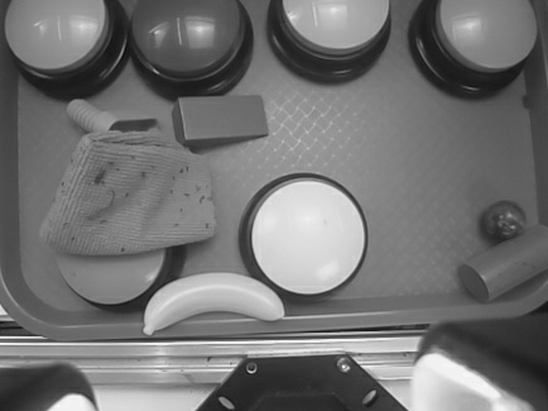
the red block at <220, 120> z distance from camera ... 12 inches
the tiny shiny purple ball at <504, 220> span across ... 1 inch
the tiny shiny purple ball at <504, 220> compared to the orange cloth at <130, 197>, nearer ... the orange cloth
